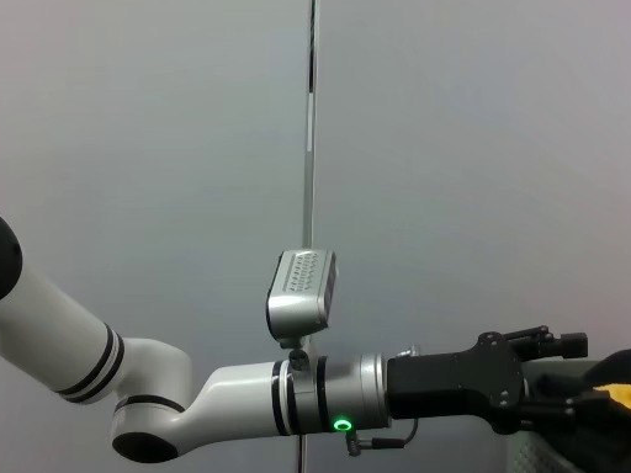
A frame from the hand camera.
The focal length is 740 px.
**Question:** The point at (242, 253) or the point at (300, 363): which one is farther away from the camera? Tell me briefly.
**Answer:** That's the point at (242, 253).

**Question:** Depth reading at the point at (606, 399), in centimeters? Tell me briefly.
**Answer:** The camera is 52.6 cm from the point at (606, 399).

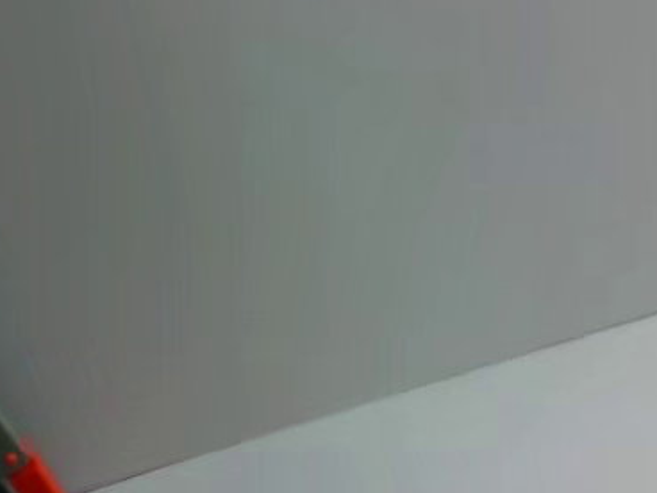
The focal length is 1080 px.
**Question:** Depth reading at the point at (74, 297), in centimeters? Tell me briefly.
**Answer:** The camera is 70.2 cm from the point at (74, 297).

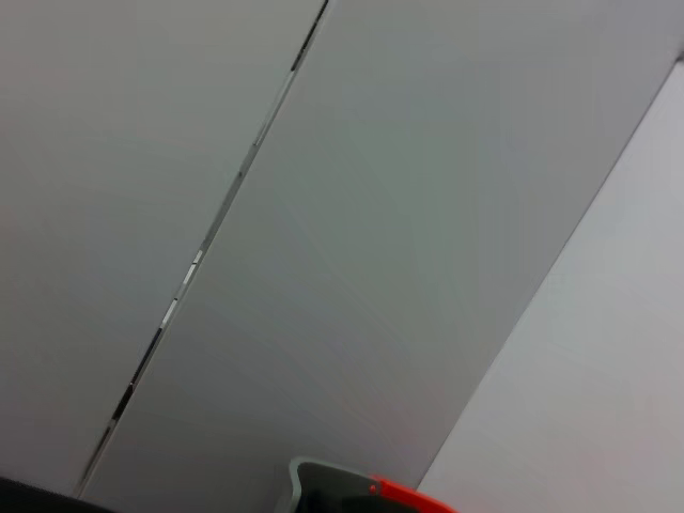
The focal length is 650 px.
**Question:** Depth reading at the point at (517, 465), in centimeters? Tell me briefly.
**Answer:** The camera is 74.1 cm from the point at (517, 465).

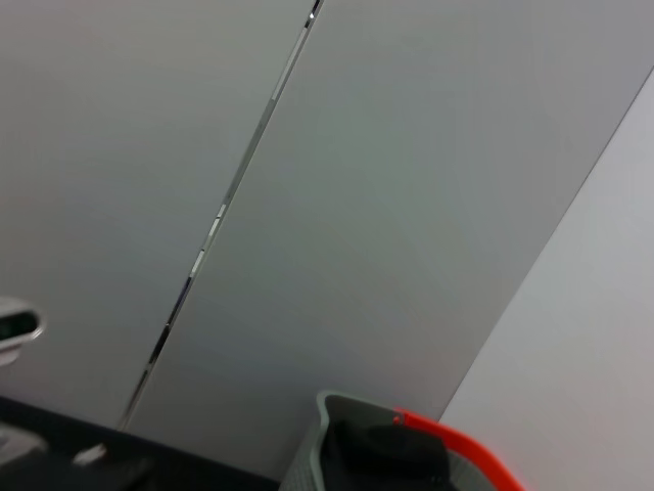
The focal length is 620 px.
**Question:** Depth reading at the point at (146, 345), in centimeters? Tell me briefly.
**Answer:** The camera is 75.1 cm from the point at (146, 345).

